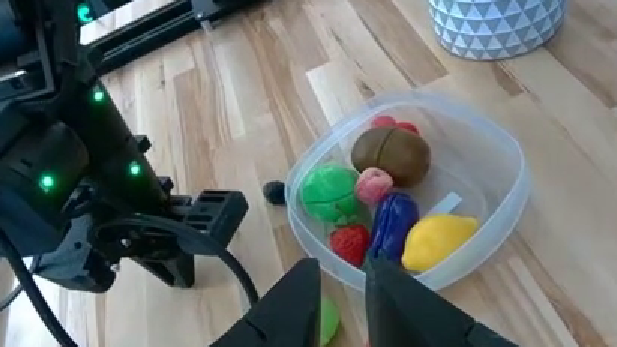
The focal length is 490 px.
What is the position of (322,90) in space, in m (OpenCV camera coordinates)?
(0.015, -0.090, 0.543)

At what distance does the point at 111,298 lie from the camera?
18.02 inches

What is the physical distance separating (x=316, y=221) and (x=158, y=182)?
0.418 feet

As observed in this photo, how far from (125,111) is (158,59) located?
0.330ft

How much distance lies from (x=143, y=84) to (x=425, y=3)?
1.254 ft

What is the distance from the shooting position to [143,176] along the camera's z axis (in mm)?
339

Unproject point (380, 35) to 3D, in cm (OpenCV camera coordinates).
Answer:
(8.3, -15.8, 56.9)

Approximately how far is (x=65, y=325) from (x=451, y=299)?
35.7 centimetres

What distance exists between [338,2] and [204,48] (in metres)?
0.191

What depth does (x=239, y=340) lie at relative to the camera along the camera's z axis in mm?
66

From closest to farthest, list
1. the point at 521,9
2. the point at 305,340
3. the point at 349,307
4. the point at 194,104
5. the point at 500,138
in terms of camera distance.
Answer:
the point at 305,340, the point at 349,307, the point at 500,138, the point at 521,9, the point at 194,104

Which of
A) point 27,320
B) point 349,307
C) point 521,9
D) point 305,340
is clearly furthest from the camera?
point 27,320

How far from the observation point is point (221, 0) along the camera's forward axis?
695 millimetres

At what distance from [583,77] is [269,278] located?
33.1cm

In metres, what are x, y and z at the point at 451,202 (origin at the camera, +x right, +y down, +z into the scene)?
(0.117, 0.024, 0.399)

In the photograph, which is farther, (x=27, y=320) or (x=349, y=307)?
(x=27, y=320)

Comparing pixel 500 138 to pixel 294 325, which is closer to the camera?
pixel 294 325

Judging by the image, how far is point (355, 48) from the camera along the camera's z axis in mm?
569

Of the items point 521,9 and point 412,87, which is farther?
point 412,87

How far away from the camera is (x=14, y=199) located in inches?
9.65

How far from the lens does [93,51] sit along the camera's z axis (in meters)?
0.738

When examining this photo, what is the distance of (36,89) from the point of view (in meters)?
0.266

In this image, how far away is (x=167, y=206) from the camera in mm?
362
